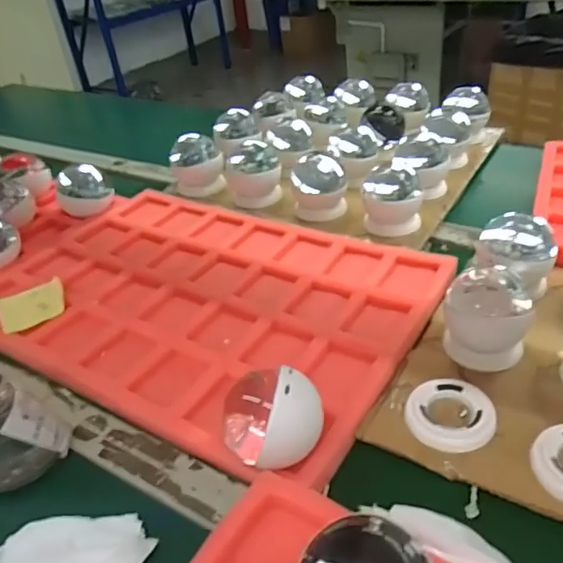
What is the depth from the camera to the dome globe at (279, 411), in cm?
41.3
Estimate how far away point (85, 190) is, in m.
0.744
